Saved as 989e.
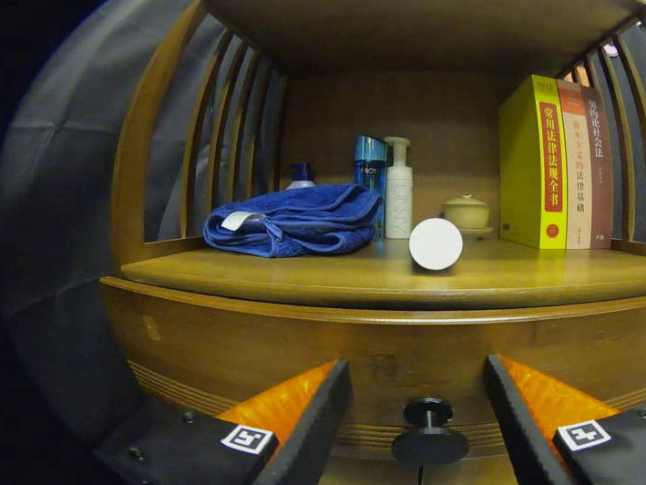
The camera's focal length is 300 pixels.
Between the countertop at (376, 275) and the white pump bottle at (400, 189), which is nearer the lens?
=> countertop
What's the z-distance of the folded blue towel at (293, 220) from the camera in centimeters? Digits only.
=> 29.8
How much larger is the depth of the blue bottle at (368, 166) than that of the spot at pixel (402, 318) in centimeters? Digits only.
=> 31.1
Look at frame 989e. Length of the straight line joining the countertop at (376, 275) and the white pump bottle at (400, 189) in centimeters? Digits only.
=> 29.2
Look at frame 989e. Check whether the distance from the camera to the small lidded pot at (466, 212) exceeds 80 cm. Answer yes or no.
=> No
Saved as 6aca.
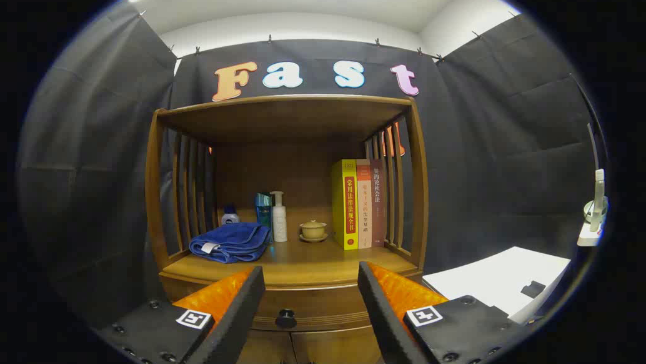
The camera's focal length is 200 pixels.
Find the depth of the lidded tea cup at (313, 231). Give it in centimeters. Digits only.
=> 61.2
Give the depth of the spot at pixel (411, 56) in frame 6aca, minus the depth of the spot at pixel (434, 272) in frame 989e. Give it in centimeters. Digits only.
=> 106.9
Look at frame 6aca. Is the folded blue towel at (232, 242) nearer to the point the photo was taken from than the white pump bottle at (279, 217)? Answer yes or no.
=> Yes
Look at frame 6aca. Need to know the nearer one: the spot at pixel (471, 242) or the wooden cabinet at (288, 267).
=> wooden cabinet at (288, 267)
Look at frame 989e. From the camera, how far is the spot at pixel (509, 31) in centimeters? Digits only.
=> 28.2
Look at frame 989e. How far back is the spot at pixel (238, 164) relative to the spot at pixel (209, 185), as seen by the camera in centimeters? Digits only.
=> 6.2
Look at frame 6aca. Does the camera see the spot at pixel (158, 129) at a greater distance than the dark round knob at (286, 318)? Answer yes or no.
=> Yes
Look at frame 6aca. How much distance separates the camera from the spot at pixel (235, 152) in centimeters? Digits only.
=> 70.1
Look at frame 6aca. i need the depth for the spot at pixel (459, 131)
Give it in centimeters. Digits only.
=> 118.6
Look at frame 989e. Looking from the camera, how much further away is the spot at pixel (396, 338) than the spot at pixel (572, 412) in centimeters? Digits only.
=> 8.0
